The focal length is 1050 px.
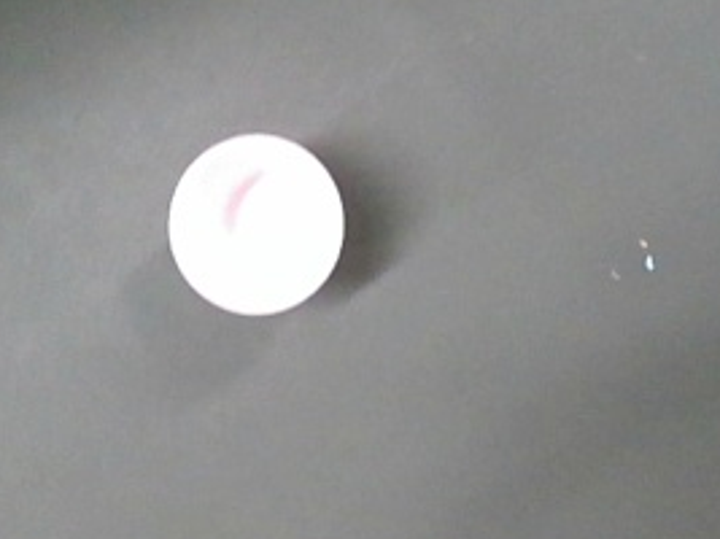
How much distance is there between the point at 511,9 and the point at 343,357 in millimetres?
197

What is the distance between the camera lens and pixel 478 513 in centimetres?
55.0

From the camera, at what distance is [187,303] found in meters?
0.546

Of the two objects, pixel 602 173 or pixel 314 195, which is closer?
pixel 314 195

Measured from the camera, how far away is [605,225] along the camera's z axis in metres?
0.539

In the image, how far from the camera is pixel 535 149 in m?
0.537

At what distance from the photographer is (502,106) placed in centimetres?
53.6

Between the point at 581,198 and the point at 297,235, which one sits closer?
the point at 297,235

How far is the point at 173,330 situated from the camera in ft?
1.796

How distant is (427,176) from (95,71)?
0.174 metres

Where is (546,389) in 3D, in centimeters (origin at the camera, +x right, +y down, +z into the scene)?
(9.9, 6.4, 54.5)

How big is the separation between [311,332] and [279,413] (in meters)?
0.046

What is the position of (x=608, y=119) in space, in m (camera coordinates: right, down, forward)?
(0.128, -0.077, 0.535)

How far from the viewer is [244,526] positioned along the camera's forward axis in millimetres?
553

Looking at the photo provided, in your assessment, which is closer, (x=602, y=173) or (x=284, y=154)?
(x=284, y=154)

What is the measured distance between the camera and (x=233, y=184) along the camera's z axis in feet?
1.578

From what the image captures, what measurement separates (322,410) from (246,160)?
0.477 feet

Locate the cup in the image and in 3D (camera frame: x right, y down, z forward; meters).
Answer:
[254, 225], at (-0.047, -0.020, 0.488)
